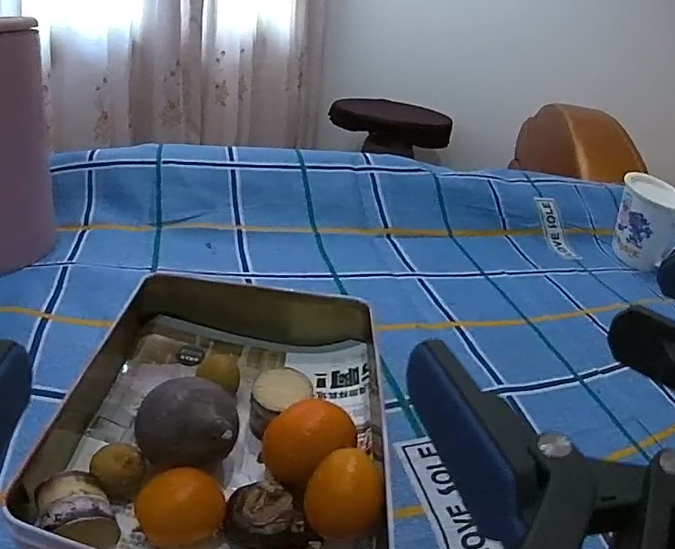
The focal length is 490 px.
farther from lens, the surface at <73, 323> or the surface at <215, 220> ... surface at <215, 220>
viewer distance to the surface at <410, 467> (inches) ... 10
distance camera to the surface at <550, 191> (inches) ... 23
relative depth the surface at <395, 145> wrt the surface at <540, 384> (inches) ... 74
